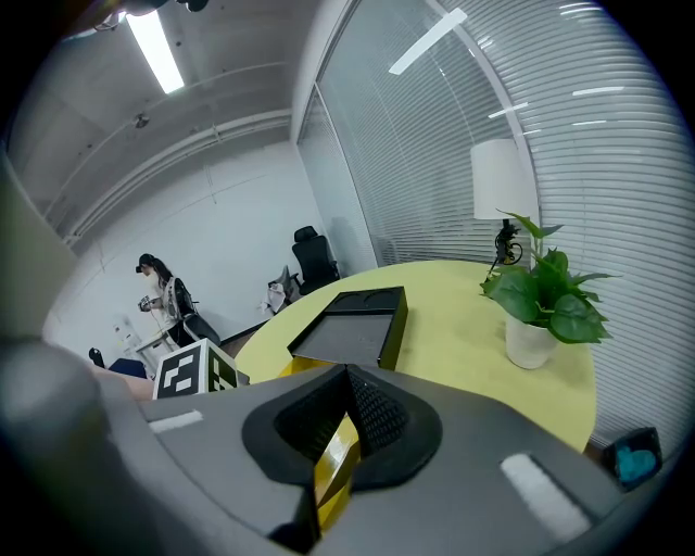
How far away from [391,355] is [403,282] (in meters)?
0.406

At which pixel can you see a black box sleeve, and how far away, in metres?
(354, 338), 0.312 metres

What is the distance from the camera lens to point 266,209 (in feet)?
6.945

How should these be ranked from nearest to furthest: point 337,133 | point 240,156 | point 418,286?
point 418,286 → point 337,133 → point 240,156

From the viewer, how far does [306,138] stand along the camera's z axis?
1.576 m

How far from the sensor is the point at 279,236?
2.264m

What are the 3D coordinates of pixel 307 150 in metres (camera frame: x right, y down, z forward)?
(-0.495, -1.606, 1.694)

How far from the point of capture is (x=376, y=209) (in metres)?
1.114

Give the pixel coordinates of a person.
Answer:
(164,292)

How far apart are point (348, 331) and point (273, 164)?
2695 millimetres

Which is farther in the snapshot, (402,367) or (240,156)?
(240,156)

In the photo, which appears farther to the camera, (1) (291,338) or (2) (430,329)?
(1) (291,338)

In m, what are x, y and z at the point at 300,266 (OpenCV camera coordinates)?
(-0.735, -0.197, 2.472)

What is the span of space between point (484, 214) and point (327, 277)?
2.018 meters

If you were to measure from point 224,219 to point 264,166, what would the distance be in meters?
0.971

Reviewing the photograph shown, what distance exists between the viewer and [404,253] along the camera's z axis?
1054 mm

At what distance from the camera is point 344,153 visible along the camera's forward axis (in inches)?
43.98

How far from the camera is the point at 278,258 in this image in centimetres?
232.9

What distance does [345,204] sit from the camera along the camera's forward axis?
146.3 cm
